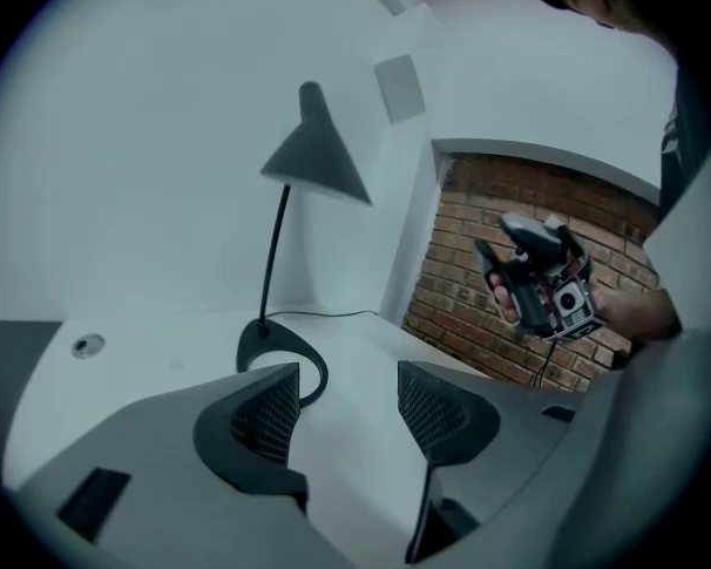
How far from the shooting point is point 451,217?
1.879 feet

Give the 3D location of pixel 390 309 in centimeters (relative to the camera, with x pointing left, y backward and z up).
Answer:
(-11.9, -60.2, -8.5)

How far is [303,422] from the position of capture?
0.561 feet

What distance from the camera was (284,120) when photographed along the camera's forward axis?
281mm

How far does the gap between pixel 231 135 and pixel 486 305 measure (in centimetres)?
79.7

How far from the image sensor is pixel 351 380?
0.263m

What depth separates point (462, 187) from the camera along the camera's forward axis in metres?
0.537

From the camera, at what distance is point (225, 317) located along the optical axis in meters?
0.317

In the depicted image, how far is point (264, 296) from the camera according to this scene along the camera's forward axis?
289 millimetres

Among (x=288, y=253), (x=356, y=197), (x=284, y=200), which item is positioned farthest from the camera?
(x=288, y=253)

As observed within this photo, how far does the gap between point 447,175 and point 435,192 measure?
0.311 feet

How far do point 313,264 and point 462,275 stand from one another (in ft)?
1.600

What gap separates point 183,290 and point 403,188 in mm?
620

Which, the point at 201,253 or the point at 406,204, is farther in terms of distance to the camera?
the point at 406,204

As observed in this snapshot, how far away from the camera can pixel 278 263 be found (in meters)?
0.407

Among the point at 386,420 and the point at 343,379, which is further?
the point at 343,379

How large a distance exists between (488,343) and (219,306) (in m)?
0.765

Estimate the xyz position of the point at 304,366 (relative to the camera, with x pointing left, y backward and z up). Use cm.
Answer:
(7.9, -25.7, -12.9)

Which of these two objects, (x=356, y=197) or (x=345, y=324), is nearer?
(x=356, y=197)

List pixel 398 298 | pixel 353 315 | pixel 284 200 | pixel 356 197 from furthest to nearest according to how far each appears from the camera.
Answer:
pixel 398 298 > pixel 353 315 > pixel 284 200 > pixel 356 197

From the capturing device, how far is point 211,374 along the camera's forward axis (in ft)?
0.593

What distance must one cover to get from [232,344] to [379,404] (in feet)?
0.837

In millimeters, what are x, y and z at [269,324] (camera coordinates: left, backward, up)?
(160, -305, -75)
